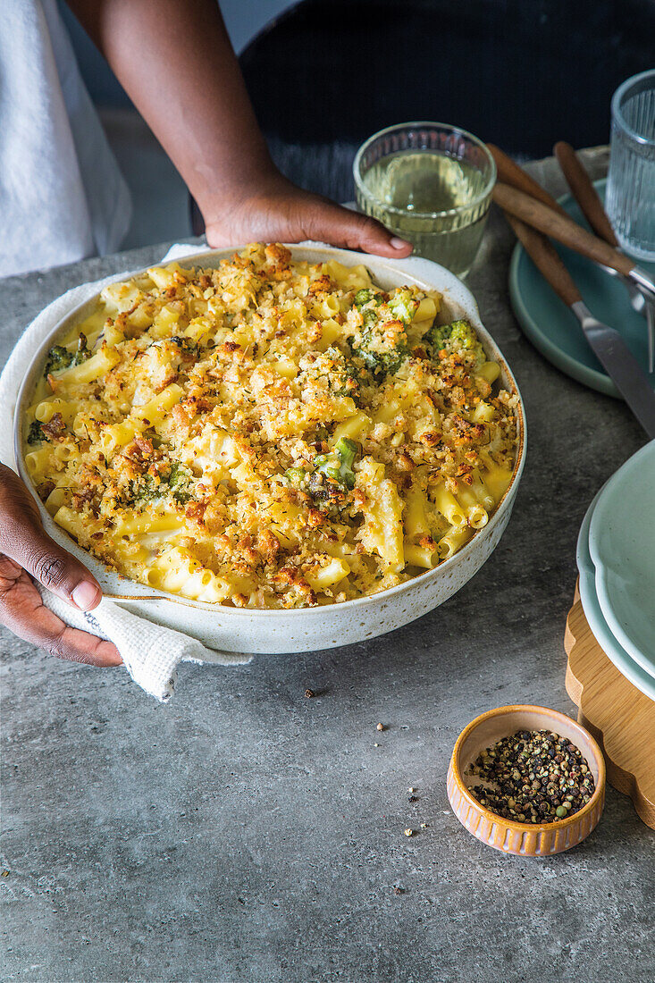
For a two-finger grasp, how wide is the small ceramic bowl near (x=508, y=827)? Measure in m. 0.080 m
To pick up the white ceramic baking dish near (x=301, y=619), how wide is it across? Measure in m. 0.231 m
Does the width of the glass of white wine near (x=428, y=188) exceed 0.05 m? Yes
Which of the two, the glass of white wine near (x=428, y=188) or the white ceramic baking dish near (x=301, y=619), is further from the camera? The glass of white wine
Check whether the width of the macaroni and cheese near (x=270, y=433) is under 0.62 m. Yes
